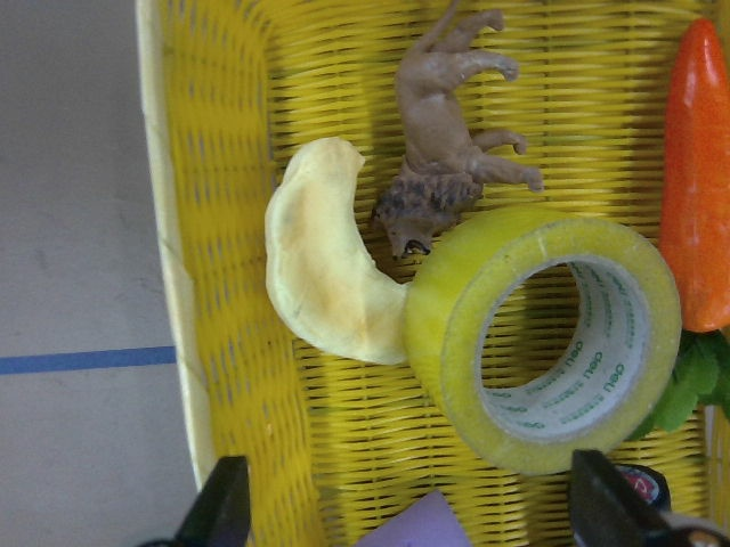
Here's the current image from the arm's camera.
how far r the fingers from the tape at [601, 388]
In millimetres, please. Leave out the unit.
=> 128
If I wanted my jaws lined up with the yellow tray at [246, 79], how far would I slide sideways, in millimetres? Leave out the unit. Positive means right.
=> -70
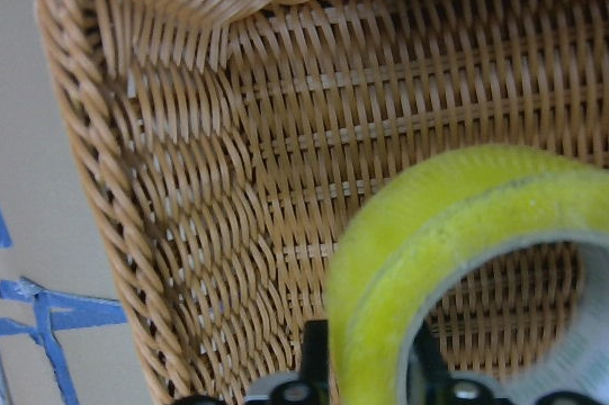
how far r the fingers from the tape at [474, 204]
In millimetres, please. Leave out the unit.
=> 55
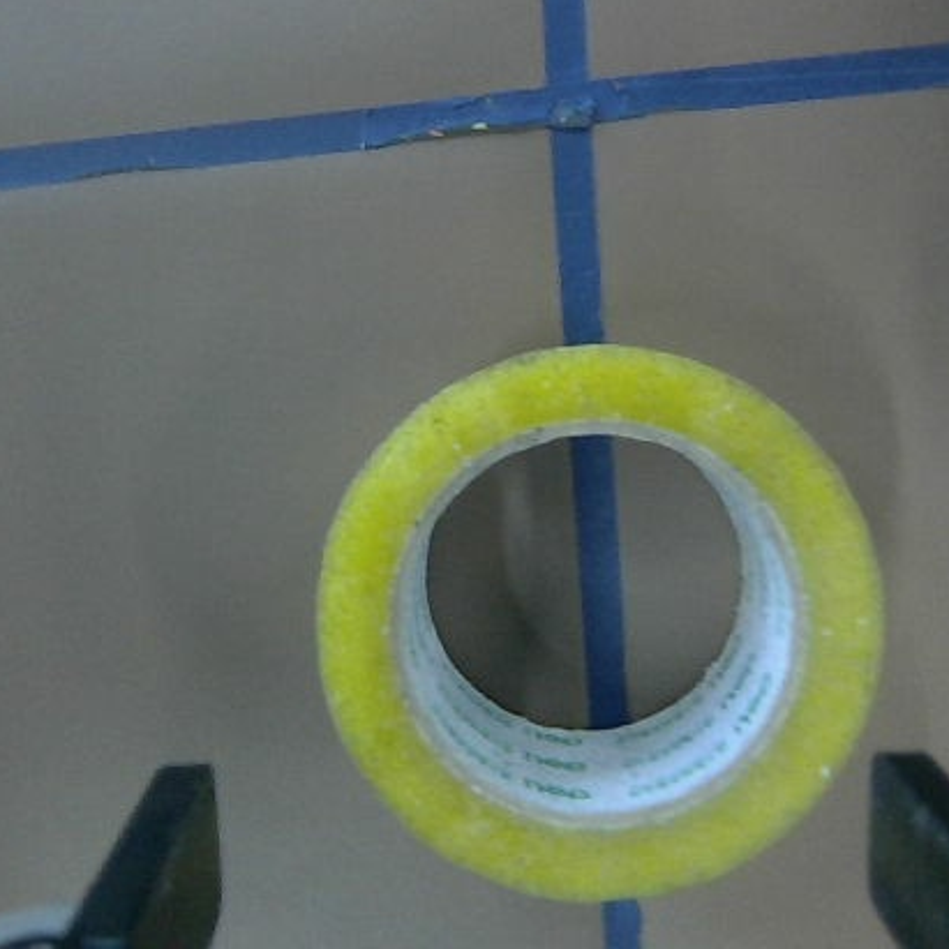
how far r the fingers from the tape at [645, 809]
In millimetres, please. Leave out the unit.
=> 67
